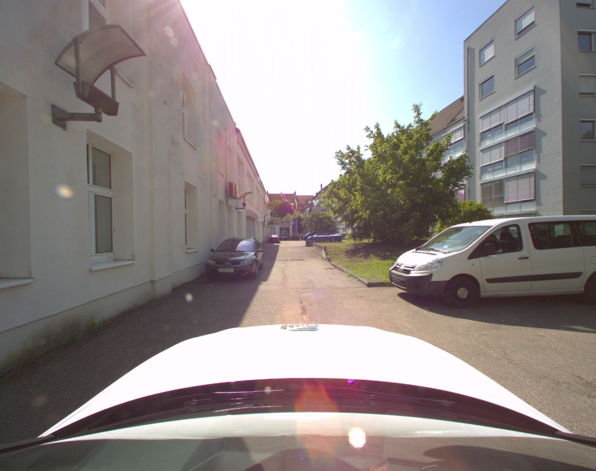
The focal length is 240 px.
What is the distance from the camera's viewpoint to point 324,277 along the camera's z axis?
8.60 metres

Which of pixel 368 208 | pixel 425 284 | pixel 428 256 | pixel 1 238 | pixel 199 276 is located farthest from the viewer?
pixel 368 208

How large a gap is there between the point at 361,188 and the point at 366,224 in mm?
2316

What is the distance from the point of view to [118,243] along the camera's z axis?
4.98m

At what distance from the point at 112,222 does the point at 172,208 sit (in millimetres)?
1809

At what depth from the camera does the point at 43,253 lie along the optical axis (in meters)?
3.09

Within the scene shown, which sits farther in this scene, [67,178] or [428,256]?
[428,256]

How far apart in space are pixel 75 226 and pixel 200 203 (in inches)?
220

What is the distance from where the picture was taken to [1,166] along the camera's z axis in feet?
9.71

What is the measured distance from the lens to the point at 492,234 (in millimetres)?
5071

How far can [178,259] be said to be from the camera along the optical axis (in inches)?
279

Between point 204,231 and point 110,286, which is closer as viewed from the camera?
point 110,286

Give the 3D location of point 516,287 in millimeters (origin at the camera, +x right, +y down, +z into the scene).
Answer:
(4621, 1077, 5050)

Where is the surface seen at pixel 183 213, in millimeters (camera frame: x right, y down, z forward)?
(-4132, -802, 8517)

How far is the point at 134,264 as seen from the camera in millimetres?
4971

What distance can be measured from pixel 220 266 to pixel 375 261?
23.0 feet

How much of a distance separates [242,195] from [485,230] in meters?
16.4

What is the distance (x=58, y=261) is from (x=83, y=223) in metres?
0.71

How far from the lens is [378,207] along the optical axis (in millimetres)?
15431

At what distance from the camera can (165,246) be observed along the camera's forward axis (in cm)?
612

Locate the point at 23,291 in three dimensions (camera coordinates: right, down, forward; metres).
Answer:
(-3.33, 0.67, 2.85)

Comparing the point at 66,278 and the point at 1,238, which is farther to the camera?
the point at 66,278

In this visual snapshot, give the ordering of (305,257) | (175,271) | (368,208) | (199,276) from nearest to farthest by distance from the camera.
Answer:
(175,271)
(199,276)
(368,208)
(305,257)
